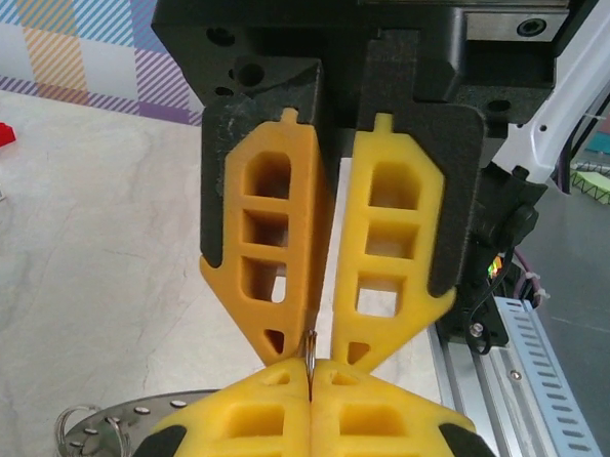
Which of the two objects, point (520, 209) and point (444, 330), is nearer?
point (520, 209)

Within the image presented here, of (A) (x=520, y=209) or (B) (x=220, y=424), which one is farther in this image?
(A) (x=520, y=209)

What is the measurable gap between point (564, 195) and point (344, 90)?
27.38 inches

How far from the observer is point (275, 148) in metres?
0.087

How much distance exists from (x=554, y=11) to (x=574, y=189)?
72.0 centimetres

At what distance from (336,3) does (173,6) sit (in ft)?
0.123

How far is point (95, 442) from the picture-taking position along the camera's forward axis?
25.3cm

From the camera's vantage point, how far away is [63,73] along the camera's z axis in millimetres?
676

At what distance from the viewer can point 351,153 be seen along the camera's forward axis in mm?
135

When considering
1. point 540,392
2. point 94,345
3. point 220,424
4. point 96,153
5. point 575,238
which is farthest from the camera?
point 575,238

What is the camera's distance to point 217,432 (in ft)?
0.210

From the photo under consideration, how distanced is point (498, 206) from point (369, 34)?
1.048ft

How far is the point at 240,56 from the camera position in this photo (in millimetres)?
97

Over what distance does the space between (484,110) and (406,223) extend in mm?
52

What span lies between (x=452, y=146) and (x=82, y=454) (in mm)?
293

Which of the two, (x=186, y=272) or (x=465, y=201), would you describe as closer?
(x=465, y=201)

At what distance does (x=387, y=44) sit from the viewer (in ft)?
0.270

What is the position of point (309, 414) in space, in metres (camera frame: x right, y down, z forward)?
(0.001, 0.031, 0.066)

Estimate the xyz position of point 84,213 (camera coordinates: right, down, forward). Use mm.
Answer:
(-241, -16, 439)

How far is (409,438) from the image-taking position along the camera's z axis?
2.36 inches

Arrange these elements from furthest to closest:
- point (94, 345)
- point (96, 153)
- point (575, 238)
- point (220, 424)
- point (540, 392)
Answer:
point (575, 238)
point (96, 153)
point (540, 392)
point (94, 345)
point (220, 424)

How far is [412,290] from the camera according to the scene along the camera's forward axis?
0.085 meters

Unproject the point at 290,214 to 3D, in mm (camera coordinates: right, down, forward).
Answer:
(-3, -3, 88)
